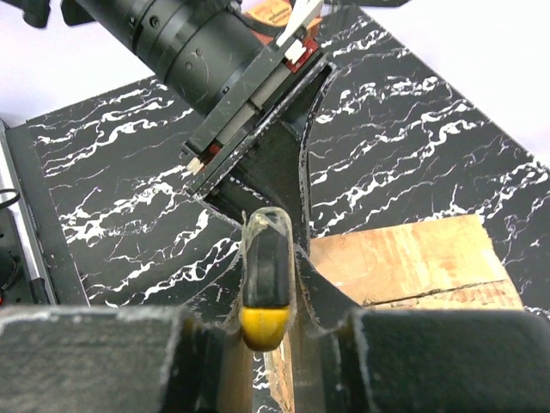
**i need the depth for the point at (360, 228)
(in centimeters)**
48.4 centimeters

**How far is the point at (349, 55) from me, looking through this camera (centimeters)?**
66.7 centimeters

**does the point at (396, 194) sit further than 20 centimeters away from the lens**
yep

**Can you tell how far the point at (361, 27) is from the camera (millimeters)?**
714 millimeters

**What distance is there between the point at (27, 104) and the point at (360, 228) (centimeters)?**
60.8 centimeters

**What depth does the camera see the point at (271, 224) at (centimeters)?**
9.6 centimeters

